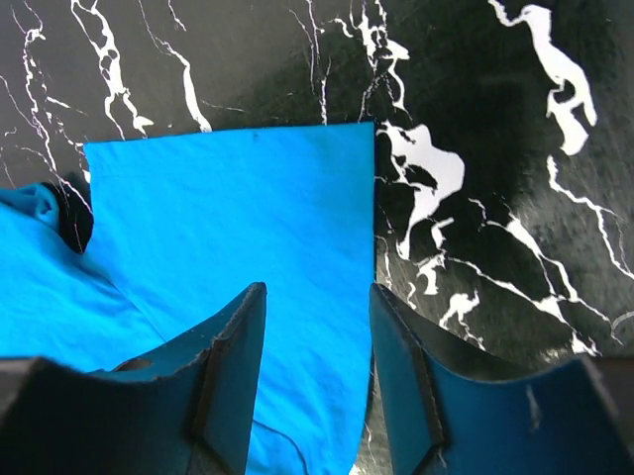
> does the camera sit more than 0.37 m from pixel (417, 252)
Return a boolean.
False
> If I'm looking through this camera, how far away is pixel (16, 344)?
About 0.256 m
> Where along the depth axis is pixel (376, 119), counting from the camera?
About 0.159 m
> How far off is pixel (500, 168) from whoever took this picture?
About 0.147 m
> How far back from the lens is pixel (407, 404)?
About 0.086 m
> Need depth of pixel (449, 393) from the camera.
About 0.059 m
